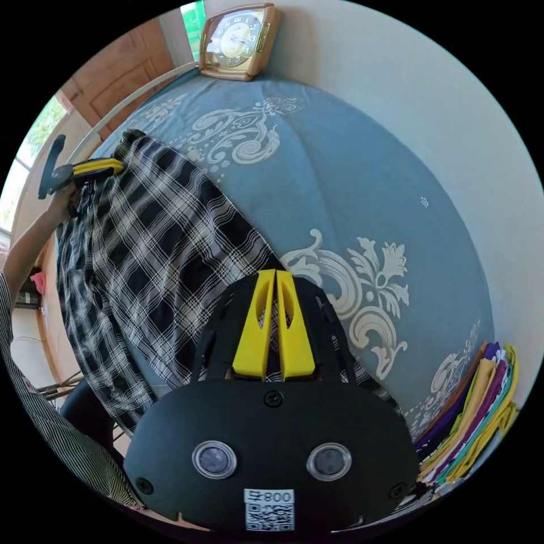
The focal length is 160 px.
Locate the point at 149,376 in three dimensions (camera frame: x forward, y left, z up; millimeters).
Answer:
(166, 180, -147)

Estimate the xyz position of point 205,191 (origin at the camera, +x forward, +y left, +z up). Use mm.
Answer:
(186, 88, 115)

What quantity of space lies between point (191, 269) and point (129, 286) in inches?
4.43

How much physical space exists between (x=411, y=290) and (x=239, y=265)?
23.5 cm

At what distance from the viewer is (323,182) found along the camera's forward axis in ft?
0.613

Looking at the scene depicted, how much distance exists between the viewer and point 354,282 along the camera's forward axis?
0.574 ft

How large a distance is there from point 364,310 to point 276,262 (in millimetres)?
122

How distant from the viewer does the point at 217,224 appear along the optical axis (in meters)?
0.180

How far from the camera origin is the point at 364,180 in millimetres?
187

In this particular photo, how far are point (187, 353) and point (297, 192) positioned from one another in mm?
246

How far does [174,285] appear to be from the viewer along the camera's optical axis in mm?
175

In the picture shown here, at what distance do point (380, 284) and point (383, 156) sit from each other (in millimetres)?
238

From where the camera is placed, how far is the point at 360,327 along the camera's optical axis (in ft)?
0.561

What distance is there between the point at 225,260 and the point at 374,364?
0.763 feet

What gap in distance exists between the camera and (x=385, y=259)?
17.7 cm

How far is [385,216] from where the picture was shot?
7.17 inches

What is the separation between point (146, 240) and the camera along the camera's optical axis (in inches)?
7.16

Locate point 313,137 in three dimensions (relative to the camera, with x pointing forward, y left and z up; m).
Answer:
(0.195, -0.069, 0.227)
